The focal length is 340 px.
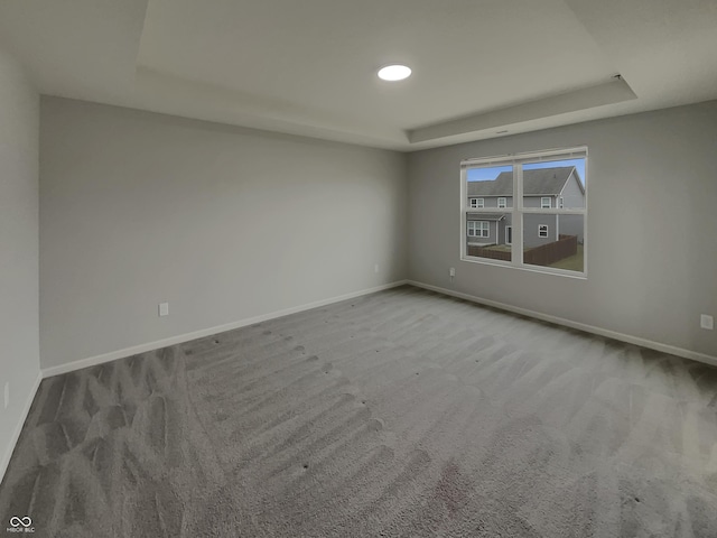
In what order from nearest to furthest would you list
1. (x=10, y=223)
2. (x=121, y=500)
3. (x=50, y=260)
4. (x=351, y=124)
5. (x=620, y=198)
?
(x=121, y=500) < (x=10, y=223) < (x=50, y=260) < (x=620, y=198) < (x=351, y=124)

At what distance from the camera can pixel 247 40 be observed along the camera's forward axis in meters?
2.20

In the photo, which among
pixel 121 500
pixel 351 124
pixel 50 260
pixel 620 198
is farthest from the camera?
pixel 351 124

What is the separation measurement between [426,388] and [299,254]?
2505 mm

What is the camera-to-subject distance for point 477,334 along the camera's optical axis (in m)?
3.72

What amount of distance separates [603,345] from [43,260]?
5118 mm

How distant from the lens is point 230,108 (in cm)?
314

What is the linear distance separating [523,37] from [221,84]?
2.40m

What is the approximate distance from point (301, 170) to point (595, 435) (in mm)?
3921

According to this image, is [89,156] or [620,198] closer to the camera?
[89,156]

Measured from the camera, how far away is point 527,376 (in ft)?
9.28

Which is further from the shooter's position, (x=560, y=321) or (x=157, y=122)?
(x=560, y=321)

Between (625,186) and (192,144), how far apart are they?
14.4 feet

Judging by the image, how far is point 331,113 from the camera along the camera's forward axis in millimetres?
3871

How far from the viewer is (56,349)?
113 inches

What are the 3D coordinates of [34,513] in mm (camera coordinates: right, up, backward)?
(-1474, -1112, -1553)

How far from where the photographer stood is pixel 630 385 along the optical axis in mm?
2670

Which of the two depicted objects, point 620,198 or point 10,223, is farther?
point 620,198

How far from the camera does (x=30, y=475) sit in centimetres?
177

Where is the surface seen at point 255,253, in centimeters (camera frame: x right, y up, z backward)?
(-123, 18, -409)

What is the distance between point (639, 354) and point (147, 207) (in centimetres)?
487

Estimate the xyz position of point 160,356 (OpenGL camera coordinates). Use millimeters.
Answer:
(-1854, -824, -3203)

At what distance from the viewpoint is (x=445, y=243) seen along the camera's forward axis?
210 inches
